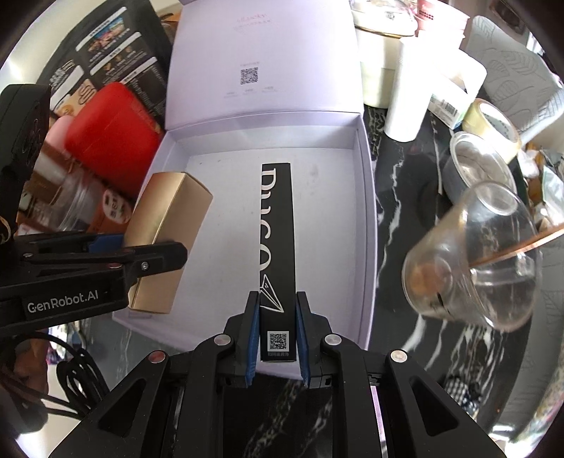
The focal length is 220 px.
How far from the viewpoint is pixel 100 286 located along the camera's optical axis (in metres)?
0.063

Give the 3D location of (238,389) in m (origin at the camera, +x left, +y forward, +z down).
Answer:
(0.038, 0.173, 0.146)

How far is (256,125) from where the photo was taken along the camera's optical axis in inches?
8.06

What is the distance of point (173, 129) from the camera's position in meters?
0.214

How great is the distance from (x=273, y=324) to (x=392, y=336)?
0.427 ft

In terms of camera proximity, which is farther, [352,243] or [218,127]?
[218,127]

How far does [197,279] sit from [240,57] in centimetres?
24.4

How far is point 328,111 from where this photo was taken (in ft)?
0.573

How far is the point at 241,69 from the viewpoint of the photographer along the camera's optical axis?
0.173m

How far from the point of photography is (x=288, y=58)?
6.30 inches

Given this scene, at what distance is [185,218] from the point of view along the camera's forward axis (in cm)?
14.2

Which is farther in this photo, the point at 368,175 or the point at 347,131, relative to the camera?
the point at 347,131

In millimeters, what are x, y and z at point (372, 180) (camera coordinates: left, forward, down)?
(-71, 147, -45)

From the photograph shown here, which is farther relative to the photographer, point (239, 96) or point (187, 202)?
point (239, 96)

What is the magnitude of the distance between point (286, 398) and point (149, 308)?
144 mm

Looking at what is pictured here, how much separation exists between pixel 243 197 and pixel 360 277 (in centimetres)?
14.2

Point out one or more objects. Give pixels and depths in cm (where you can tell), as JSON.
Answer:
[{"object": "lilac gift box", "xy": [367, 218], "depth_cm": 15.9}, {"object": "slim black box", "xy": [279, 240], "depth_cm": 11.6}, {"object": "black marble table", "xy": [405, 317], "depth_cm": 16.4}, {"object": "clear glass mug", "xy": [473, 258]}]

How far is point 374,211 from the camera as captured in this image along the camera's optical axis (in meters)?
0.141
